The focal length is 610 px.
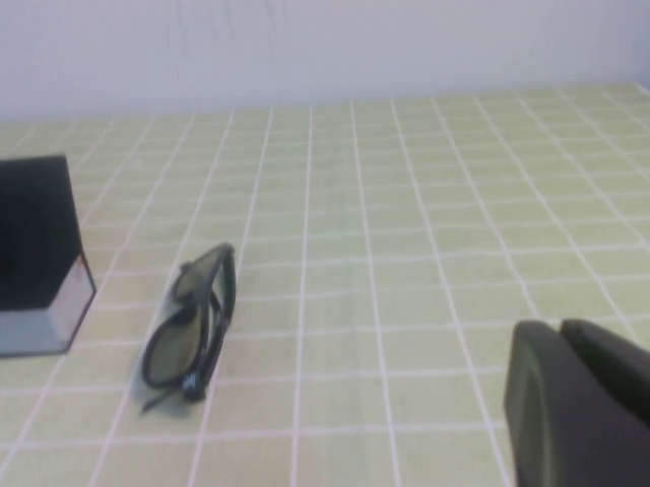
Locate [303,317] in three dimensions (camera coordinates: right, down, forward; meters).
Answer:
(-0.012, 0.038, 0.382)

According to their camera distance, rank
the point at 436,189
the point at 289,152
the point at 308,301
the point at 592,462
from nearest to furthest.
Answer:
the point at 592,462 < the point at 308,301 < the point at 436,189 < the point at 289,152

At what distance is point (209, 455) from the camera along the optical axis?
0.980 feet

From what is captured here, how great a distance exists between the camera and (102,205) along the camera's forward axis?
52.6 cm

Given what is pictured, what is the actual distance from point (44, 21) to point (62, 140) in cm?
13.3

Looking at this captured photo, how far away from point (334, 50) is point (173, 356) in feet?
1.462

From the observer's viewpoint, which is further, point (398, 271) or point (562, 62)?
point (562, 62)

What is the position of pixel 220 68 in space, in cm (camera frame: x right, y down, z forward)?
(-11.5, -21.2, 69.6)

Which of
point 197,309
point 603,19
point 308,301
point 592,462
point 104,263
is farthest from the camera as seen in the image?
point 603,19

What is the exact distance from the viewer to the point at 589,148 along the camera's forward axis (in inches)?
21.47

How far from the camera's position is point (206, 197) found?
20.62 inches

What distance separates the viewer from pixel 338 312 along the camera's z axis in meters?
0.382

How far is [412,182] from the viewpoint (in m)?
0.519

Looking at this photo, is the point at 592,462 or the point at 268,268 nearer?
the point at 592,462

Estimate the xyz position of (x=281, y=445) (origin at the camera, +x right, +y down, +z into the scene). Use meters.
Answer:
(-0.020, 0.092, 0.300)

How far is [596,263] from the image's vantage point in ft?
1.325

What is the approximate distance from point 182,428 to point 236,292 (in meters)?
0.114

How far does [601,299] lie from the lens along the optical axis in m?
0.372

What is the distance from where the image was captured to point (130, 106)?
2.371 feet

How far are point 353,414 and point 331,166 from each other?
0.291m

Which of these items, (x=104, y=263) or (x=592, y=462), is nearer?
(x=592, y=462)

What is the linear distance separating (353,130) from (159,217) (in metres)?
0.227

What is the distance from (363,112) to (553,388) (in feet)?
1.973
